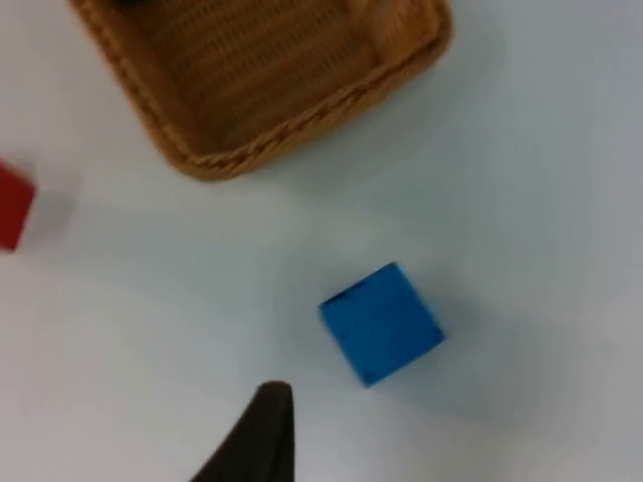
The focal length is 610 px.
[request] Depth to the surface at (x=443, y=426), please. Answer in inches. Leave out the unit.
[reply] 14.0
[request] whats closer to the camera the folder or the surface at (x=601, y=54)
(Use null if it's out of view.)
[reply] null
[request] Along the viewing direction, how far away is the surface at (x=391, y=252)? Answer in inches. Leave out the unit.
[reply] 15.1
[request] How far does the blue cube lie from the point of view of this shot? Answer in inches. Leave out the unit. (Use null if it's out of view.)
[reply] 12.7
